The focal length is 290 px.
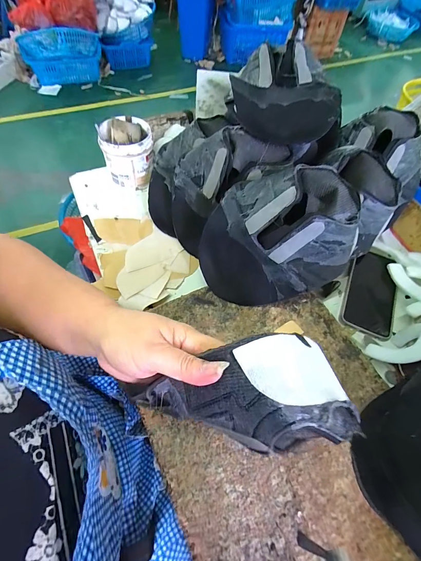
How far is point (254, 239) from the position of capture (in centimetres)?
38.8

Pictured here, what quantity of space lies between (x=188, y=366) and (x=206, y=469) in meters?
0.182

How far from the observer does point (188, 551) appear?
37.2 cm

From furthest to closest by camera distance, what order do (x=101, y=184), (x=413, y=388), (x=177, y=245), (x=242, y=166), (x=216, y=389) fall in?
(x=101, y=184) → (x=177, y=245) → (x=242, y=166) → (x=413, y=388) → (x=216, y=389)

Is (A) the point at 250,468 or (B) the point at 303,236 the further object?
(B) the point at 303,236

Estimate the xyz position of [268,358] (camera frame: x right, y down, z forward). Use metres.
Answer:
(0.042, 0.056, 0.207)

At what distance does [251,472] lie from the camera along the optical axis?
31.3cm

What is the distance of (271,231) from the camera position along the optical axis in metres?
0.376

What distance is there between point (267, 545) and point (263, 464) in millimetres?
67

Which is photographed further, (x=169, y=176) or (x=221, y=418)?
(x=169, y=176)

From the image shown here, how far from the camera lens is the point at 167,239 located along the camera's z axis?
0.501 meters

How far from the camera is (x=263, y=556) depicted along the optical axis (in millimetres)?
277

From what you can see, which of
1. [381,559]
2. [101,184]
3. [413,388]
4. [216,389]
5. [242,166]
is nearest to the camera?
[216,389]

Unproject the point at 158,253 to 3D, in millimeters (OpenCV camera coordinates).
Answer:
(-88, -46, 484)

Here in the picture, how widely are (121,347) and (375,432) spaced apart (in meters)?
0.306

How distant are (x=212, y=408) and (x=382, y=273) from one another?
1.439ft

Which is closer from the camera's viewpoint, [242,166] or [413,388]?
[413,388]

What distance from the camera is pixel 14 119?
2.005 m

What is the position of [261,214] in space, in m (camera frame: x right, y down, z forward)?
(0.066, -0.087, 0.377)

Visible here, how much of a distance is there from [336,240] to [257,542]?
0.341 metres

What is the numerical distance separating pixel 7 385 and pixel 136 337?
3.56 inches

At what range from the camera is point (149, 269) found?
0.469 m

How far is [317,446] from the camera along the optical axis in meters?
0.329
